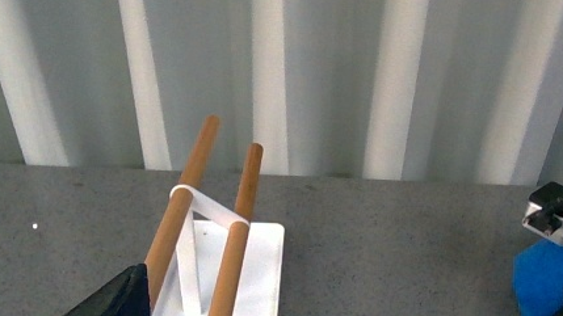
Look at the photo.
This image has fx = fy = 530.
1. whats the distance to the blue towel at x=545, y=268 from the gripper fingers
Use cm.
~37.5 cm
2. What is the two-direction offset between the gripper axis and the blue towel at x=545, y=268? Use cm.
right 18.3 cm / down 20.7 cm
